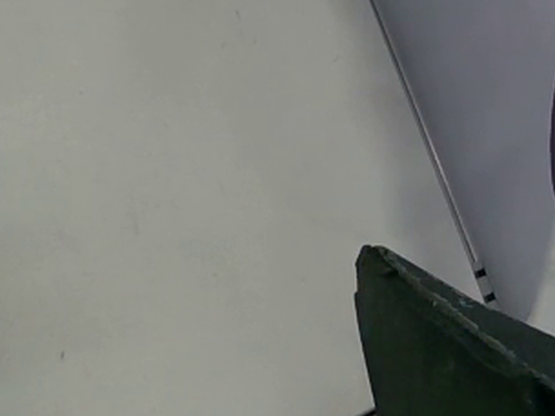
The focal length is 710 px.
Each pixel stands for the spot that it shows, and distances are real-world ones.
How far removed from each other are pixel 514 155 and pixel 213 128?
44.0 centimetres

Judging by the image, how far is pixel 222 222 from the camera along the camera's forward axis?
0.556 m

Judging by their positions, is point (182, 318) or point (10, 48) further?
point (182, 318)

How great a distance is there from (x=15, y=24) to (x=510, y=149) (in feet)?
2.023

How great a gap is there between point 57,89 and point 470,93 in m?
0.577

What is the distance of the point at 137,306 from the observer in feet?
1.536

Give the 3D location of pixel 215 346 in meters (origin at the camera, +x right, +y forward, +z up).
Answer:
(-0.045, 0.510, -0.098)

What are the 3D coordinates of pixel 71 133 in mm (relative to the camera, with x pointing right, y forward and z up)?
(-140, 471, 51)

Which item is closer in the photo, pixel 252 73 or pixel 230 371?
pixel 230 371

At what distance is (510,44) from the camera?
865mm

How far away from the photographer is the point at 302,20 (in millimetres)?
747

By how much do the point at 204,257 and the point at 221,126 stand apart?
122mm

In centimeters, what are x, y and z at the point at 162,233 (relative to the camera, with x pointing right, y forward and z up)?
(-8.2, 50.5, -1.8)

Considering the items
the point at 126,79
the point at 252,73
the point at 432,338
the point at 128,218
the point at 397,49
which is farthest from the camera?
the point at 397,49

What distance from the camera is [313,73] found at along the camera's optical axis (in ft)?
2.389

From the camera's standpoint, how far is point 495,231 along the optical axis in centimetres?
90.3

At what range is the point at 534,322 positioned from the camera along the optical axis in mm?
573

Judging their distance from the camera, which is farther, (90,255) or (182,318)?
(182,318)

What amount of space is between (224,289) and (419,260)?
0.953 feet

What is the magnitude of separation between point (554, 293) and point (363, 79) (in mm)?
332

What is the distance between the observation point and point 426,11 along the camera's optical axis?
0.921m

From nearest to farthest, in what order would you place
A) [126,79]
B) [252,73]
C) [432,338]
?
[432,338] < [126,79] < [252,73]

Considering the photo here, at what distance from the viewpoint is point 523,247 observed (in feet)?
2.909
